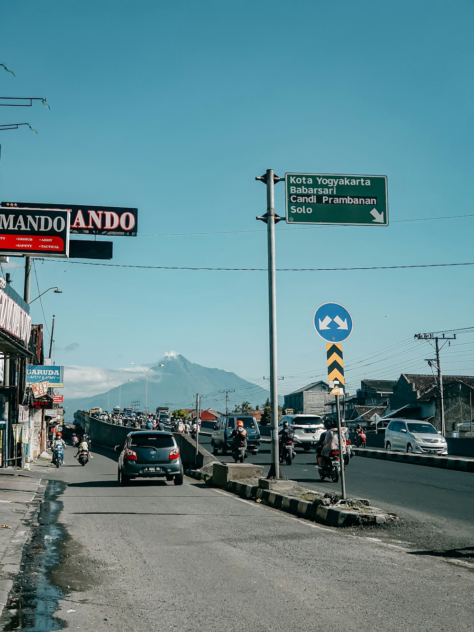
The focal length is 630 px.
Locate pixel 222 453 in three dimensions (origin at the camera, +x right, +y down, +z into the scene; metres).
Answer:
(-0.74, 7.03, 32.38)

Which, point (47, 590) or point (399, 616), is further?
point (47, 590)

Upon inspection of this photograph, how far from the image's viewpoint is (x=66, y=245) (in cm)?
2325

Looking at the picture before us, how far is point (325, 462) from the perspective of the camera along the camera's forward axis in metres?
17.4

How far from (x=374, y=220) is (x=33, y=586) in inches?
381

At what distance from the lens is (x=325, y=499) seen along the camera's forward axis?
1159 cm

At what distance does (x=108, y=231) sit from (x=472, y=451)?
68.3 ft

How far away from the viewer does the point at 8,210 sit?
22078mm

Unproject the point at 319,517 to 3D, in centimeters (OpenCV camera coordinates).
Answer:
(144, 352, 1105)

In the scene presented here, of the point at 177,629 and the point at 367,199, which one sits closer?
the point at 177,629

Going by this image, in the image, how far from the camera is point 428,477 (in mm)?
18859

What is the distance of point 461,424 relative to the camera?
6825cm

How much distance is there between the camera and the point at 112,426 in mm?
54250

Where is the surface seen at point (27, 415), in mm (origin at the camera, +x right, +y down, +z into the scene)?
(-10167, 4836, 30750)

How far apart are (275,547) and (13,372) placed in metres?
23.8

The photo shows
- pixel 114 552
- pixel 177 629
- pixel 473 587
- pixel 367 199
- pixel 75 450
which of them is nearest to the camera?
pixel 177 629

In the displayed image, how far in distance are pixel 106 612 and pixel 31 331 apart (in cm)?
3234

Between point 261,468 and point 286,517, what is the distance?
19.6 feet

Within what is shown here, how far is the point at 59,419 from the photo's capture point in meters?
60.2

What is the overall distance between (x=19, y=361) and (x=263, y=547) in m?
19.9

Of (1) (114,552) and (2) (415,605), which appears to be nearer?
(2) (415,605)

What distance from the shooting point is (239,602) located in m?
5.78

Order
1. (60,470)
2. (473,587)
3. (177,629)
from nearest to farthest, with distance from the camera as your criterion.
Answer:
(177,629) < (473,587) < (60,470)
